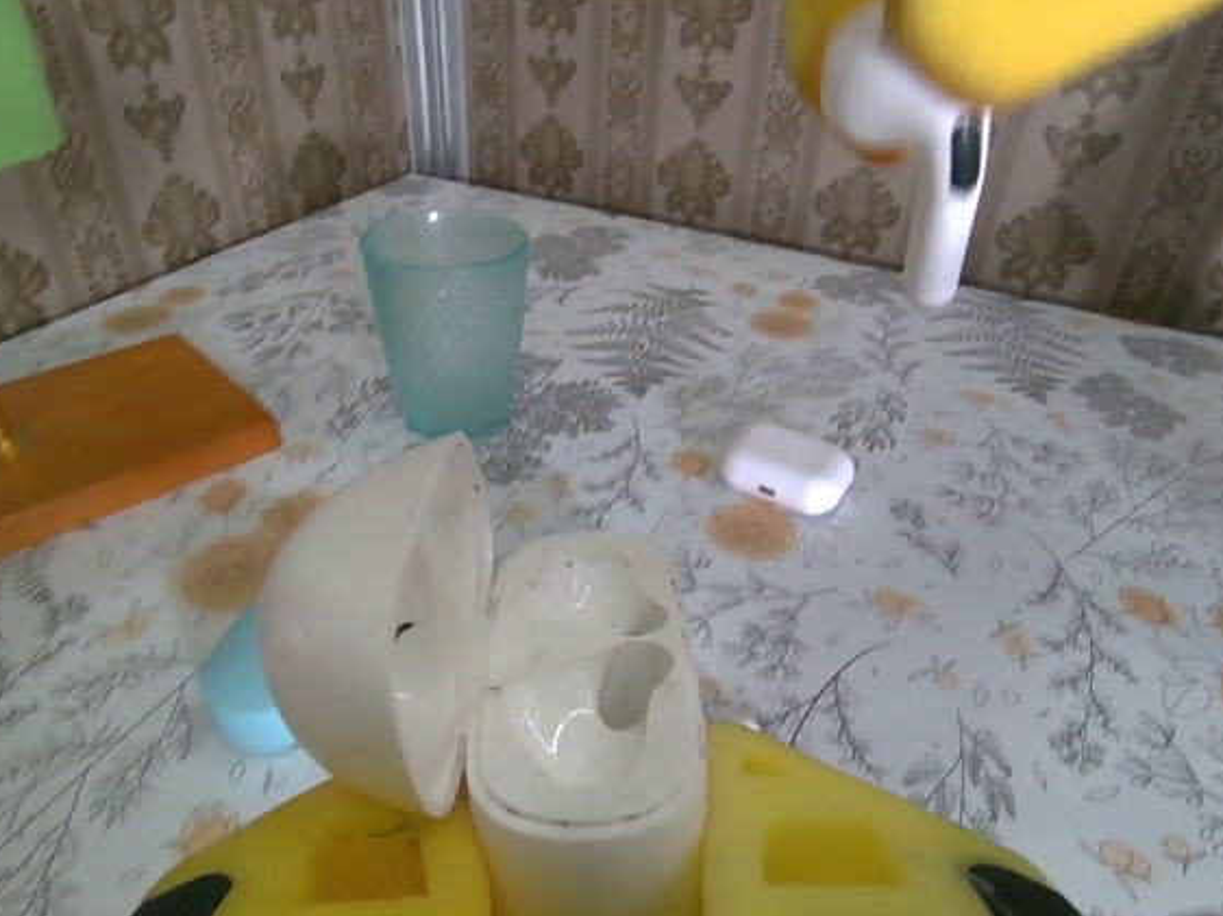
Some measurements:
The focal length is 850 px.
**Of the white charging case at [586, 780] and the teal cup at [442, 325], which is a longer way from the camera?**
the teal cup

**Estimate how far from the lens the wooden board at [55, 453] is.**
15.1 in

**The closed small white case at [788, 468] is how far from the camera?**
15.2 in

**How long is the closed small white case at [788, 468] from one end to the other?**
2.2 in

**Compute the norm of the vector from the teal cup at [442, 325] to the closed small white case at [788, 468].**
6.6 in

